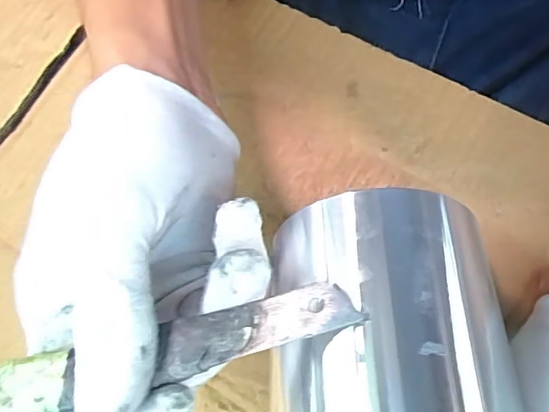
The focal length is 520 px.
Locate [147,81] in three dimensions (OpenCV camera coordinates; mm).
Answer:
(-44, -44, 198)

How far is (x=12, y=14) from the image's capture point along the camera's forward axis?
0.372 meters

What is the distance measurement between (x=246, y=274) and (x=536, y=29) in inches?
11.32

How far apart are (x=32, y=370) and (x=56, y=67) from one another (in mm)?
231

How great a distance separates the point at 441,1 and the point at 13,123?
0.900 feet

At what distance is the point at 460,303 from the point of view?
170 millimetres

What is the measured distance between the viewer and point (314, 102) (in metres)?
0.296

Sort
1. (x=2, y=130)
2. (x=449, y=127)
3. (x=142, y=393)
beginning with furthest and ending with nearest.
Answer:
(x=2, y=130) → (x=449, y=127) → (x=142, y=393)

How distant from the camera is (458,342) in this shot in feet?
0.535

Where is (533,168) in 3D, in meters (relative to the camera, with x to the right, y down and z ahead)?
(0.134, -0.019, 0.250)

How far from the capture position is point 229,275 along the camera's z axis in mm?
168

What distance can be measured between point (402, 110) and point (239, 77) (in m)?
0.098

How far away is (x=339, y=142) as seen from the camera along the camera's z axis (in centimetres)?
28.3

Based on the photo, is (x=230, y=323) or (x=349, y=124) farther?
(x=349, y=124)

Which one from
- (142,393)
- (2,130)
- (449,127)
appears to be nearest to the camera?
(142,393)

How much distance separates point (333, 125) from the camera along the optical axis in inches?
11.34

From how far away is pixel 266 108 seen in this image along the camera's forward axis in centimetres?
30.2

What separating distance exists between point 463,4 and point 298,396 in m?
0.274

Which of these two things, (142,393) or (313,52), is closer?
(142,393)

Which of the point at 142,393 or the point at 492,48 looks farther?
the point at 492,48

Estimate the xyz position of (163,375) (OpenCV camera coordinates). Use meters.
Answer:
(-0.032, 0.051, 0.160)

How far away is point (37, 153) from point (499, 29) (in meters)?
0.304

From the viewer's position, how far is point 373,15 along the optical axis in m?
0.348
